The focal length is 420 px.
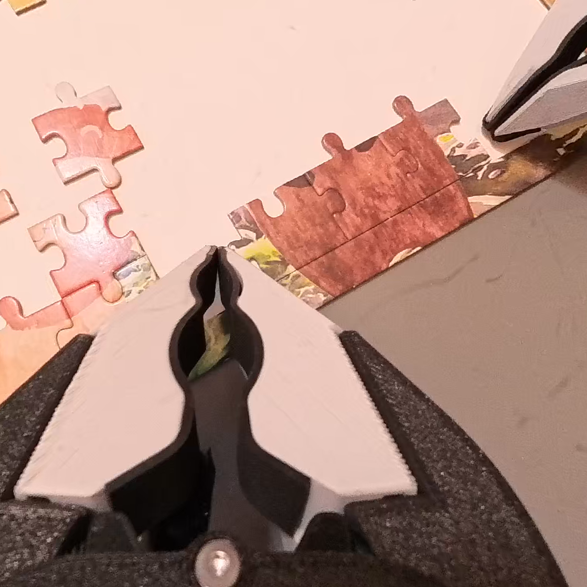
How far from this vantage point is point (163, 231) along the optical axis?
0.151 m

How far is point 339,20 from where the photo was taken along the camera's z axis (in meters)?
0.186

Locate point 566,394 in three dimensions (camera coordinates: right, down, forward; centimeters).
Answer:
(9.1, 3.5, 16.5)

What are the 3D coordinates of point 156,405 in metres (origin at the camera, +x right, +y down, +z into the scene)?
(-0.026, 0.021, 0.075)

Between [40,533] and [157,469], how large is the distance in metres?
0.018

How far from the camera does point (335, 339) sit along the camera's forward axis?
97mm

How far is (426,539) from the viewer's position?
6.2 centimetres

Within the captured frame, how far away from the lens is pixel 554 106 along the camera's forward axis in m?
0.165

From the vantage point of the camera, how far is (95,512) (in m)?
0.058

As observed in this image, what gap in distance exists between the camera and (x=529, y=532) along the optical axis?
6.6 centimetres

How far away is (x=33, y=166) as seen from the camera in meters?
0.147

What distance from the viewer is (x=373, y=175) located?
0.172 m

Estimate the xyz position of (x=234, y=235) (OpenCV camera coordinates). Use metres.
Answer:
(-0.024, -0.022, 0.156)
